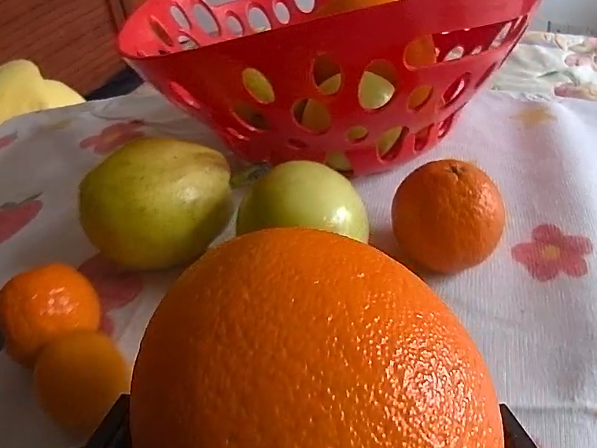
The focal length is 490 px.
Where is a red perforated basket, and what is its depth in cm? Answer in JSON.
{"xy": [354, 90], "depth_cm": 17.4}
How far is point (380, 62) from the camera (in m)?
0.17
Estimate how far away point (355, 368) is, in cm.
7.6
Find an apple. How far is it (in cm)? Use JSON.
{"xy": [301, 194], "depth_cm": 16.7}
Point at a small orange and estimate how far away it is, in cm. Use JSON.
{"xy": [445, 212], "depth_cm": 17.1}
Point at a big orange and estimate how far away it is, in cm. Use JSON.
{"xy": [315, 414], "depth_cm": 7.2}
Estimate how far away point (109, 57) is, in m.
1.12
